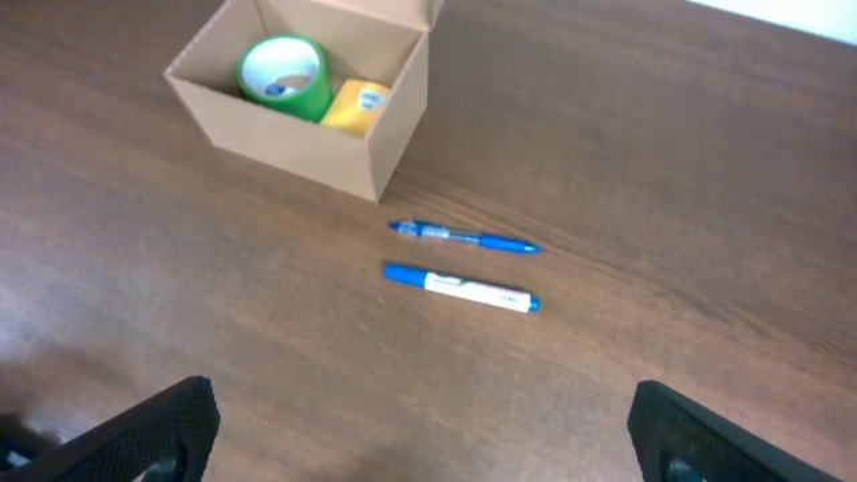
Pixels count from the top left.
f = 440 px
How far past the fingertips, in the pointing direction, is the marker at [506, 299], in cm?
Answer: Measured along the approach axis, the fingertips are short of the marker at [506, 299] by 25.2 cm.
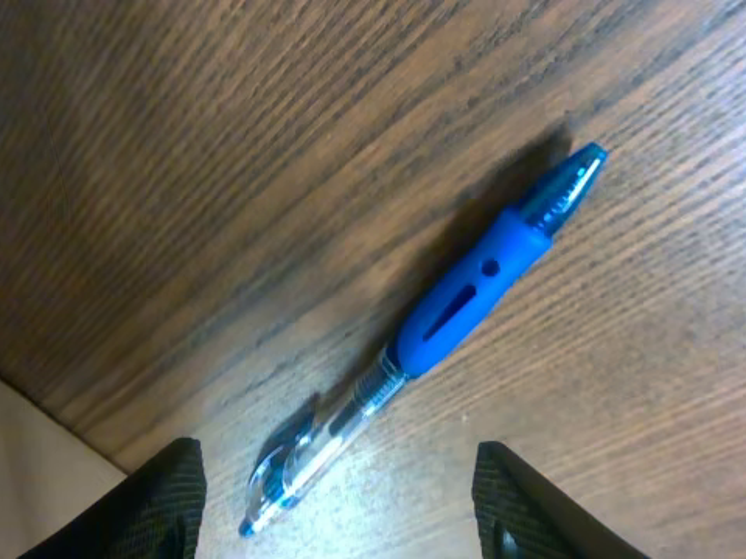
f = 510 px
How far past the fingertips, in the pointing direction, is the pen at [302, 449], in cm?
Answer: Measured along the approach axis, the fingertips are short of the pen at [302, 449] by 3.2 cm.
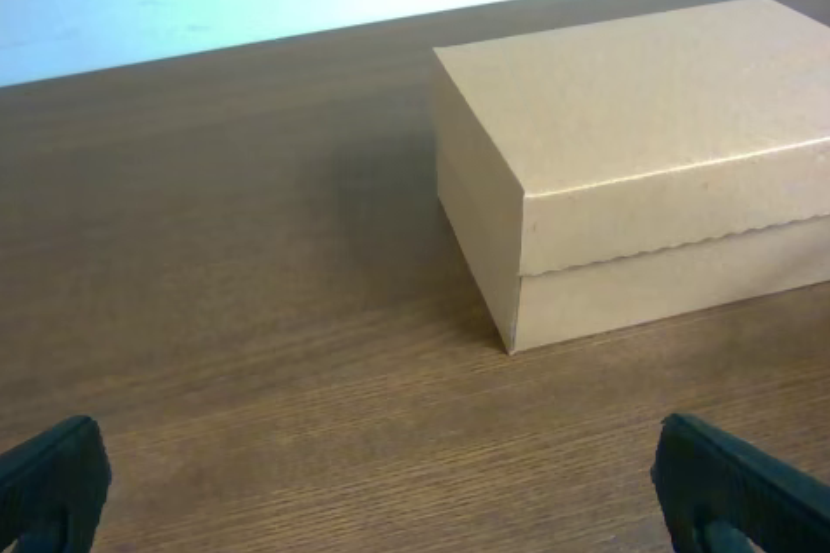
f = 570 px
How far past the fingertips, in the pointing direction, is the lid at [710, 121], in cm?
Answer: Measured along the approach axis, the fingertips are short of the lid at [710, 121] by 16.1 cm.
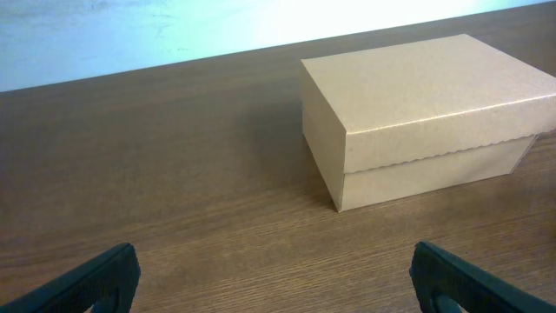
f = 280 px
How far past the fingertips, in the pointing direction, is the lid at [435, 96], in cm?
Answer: Measured along the approach axis, the fingertips are short of the lid at [435, 96] by 16.1 cm.
